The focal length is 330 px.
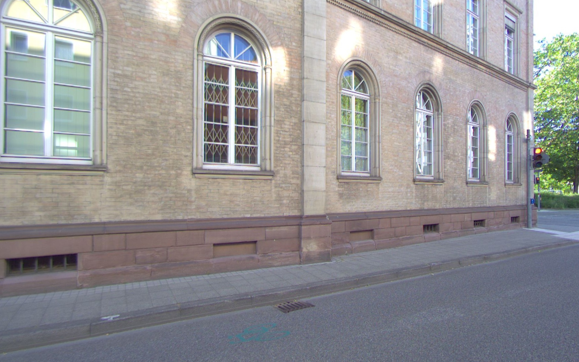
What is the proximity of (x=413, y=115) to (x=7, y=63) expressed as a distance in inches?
365

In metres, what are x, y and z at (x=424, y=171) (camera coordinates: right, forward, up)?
(4.22, 10.30, 0.28)

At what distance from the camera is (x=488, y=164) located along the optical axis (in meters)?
12.3

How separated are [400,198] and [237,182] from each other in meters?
4.98

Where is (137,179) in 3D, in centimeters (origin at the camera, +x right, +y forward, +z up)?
(-251, 565, 2)

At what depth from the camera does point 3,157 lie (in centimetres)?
508

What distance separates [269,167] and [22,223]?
3.92 m

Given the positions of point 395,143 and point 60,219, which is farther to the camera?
point 395,143

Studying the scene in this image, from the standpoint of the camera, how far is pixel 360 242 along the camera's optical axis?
26.5 ft

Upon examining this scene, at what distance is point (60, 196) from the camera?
5.23 metres

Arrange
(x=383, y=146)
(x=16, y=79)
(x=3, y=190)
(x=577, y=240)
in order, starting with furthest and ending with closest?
(x=577, y=240), (x=383, y=146), (x=16, y=79), (x=3, y=190)

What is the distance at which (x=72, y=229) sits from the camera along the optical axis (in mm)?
5171

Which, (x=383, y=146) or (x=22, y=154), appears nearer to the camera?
(x=22, y=154)

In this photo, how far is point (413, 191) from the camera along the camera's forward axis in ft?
31.6

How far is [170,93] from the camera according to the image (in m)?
5.89

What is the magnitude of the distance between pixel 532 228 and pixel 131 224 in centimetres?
1403

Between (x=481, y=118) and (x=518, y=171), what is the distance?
12.2 ft

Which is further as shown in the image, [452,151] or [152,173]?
[452,151]

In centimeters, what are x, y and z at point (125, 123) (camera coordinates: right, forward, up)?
(-267, 559, 89)

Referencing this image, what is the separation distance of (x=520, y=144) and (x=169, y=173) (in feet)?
47.7

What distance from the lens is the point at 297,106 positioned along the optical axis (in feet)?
22.8

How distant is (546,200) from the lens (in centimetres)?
2996

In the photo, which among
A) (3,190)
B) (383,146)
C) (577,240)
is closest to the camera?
(3,190)
